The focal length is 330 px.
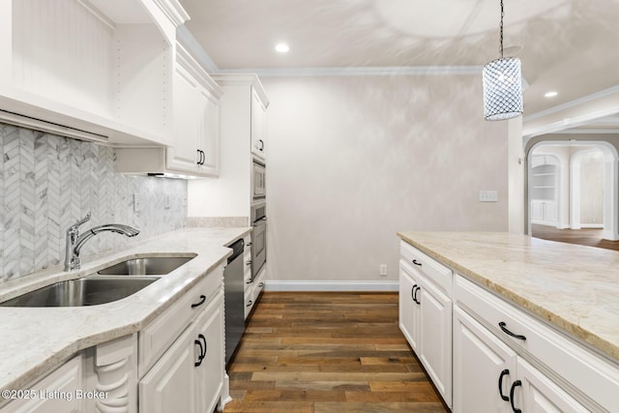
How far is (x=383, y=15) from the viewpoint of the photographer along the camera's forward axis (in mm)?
2750

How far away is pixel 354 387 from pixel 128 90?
2.20m

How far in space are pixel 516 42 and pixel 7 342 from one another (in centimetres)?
413

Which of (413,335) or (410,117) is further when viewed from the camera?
(410,117)

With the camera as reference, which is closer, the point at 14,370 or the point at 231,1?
the point at 14,370

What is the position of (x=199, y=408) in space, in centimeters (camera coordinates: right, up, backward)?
(-49, -90, -145)

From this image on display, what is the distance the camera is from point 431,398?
1954mm

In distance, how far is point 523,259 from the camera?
1583mm

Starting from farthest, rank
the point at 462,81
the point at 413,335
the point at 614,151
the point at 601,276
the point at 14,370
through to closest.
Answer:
the point at 614,151 > the point at 462,81 > the point at 413,335 > the point at 601,276 > the point at 14,370

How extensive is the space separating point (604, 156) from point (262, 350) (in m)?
9.94

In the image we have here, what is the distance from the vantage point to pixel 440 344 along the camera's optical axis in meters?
1.77

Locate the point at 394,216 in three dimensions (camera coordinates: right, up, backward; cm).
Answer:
(103, -12, -395)

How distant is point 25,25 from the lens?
124cm

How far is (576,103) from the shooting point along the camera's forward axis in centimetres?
527

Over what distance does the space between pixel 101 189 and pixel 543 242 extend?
2.72m

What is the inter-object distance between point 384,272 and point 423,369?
174 cm

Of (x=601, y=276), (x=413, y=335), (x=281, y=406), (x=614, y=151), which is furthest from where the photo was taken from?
(x=614, y=151)

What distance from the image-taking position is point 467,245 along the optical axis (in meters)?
2.06

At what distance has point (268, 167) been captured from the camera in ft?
12.9

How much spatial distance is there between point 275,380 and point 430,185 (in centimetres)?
284

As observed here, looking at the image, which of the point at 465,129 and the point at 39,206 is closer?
the point at 39,206

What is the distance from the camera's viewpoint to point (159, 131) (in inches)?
70.1

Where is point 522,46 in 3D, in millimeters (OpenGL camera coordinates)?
(2148, 1607, -3279)
